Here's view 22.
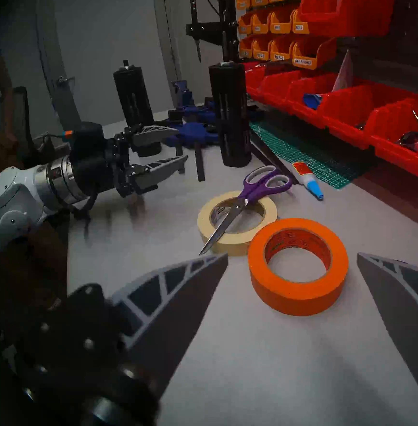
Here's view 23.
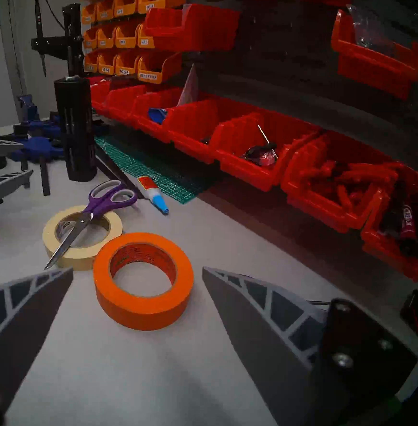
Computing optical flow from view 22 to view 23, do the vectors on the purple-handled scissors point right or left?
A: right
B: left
B
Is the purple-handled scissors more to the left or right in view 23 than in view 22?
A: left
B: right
A
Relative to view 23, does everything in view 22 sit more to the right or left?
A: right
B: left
A
